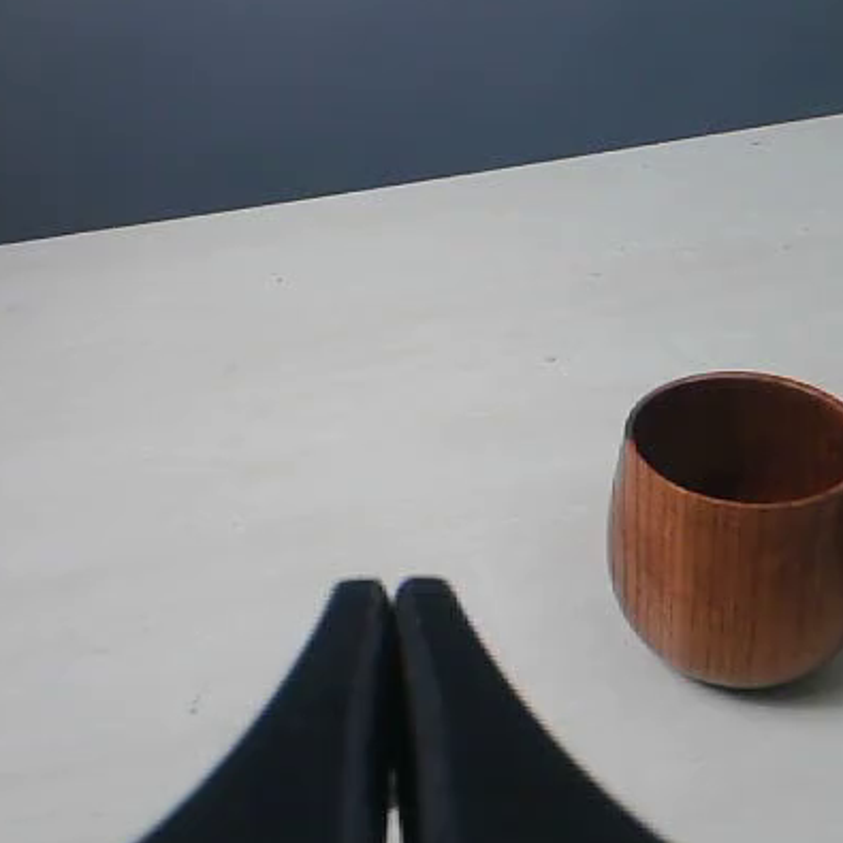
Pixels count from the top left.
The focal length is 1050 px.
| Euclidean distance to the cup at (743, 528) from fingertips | 192 millimetres |
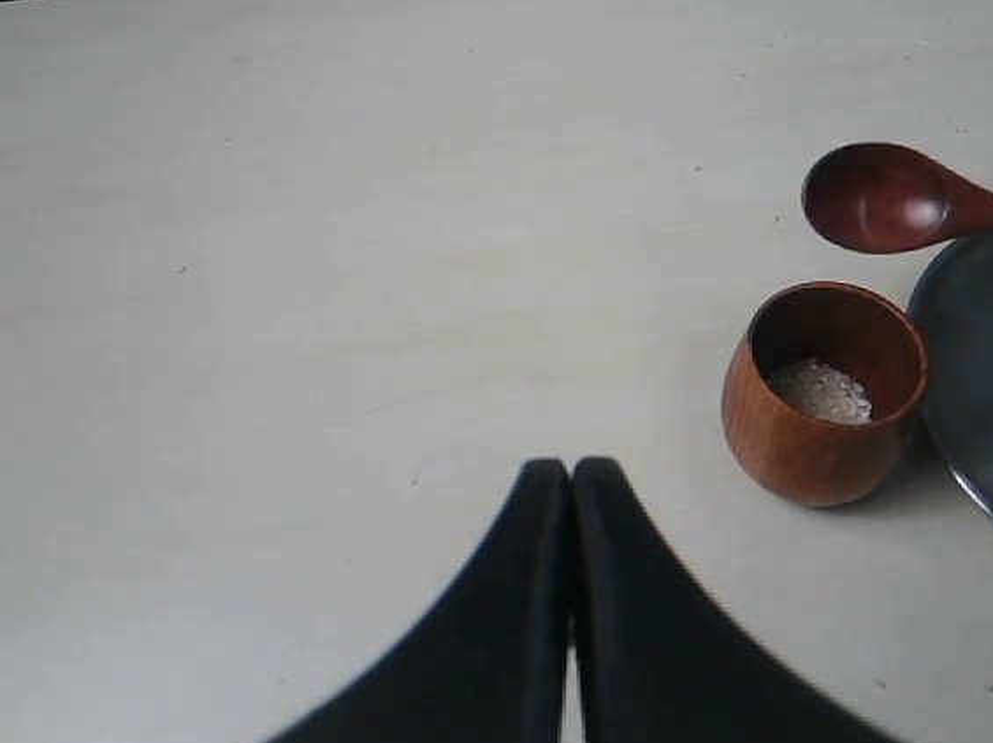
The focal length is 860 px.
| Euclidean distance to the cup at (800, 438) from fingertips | 225 millimetres |
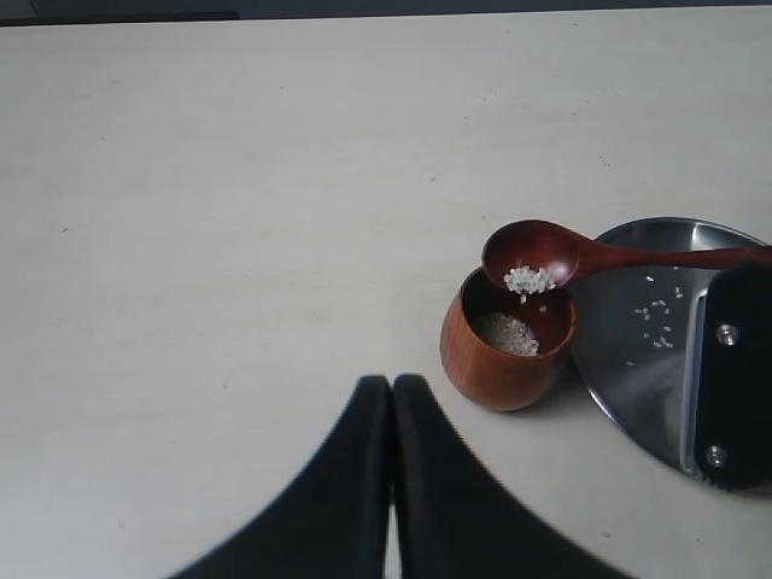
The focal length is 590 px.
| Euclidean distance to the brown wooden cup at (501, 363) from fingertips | 217 millimetres |
